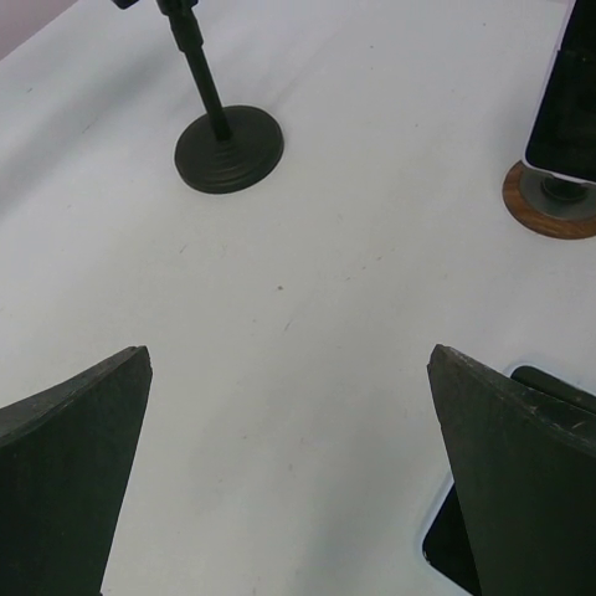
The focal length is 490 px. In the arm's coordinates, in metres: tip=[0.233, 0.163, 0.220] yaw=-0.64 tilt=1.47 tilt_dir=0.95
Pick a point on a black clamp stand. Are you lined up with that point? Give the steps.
Black clamp stand: at (232, 145)
Where the gripper would land if it went straight down: (347, 495)
Error right in the image ≈ -0.090 m
Error up in the image ≈ 0.325 m
Image right, in the arm's axes = (cos(yaw), sin(yaw)) = (cos(-0.64), sin(-0.64)) = (0.802, -0.597)
Image up, in the arm's axes = (-sin(yaw), cos(yaw)) = (0.597, 0.802)
Move = error right × image right + error up × image up = -0.090 × (0.802, -0.597) + 0.325 × (0.597, 0.802) = (0.122, 0.314) m
Target = tip + move = (0.233, 0.163) + (0.122, 0.314) = (0.355, 0.477) m
Length of the move = √(0.122² + 0.314²) = 0.337 m
Lined up (within 0.02 m)? 0.337 ≥ 0.02, so no
